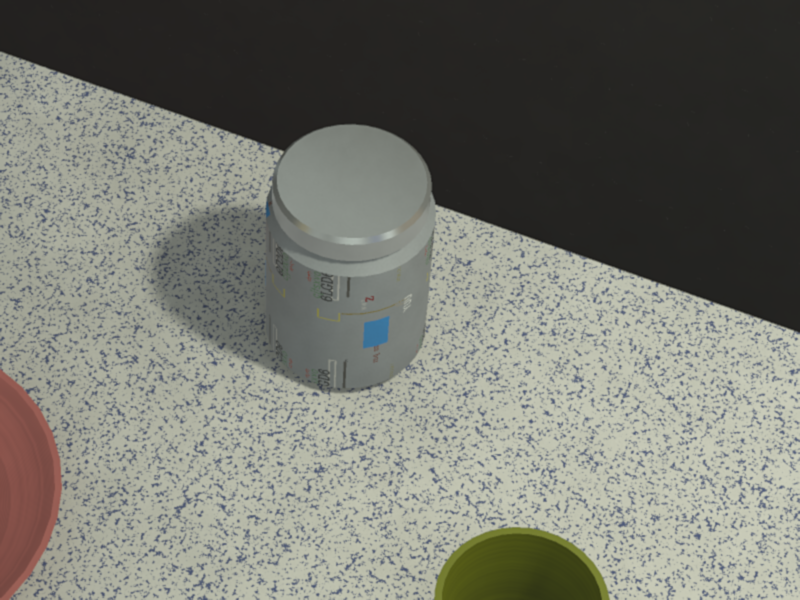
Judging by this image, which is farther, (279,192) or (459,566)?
(279,192)

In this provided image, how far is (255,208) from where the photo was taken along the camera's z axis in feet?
3.520

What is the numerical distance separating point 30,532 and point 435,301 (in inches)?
9.03

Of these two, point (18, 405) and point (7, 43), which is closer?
point (18, 405)

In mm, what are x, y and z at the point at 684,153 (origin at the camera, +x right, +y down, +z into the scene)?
(184, -95, 1414)

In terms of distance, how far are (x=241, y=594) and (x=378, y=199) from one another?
180 mm

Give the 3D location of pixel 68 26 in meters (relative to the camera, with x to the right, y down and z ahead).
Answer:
(-0.239, -0.197, 1.573)

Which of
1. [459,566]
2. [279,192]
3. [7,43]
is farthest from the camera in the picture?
[7,43]

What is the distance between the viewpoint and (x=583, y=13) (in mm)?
1359

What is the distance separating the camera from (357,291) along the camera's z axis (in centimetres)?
94.5

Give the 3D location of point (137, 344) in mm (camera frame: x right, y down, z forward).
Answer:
(-122, 21, 1018)

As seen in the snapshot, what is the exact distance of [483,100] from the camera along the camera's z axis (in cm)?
145.4

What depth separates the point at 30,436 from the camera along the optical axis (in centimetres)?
96.0

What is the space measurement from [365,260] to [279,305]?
0.060 metres

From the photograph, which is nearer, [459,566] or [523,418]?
[459,566]

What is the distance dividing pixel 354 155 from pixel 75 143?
0.201 m

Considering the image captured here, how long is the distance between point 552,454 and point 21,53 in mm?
761

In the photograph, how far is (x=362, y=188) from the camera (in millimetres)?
942

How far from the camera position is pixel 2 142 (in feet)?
3.583

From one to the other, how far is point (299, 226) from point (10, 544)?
18.4 centimetres

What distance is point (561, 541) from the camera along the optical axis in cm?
85.9

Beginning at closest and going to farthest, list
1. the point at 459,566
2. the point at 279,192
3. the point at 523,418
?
the point at 459,566 → the point at 279,192 → the point at 523,418

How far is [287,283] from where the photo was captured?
0.959 metres
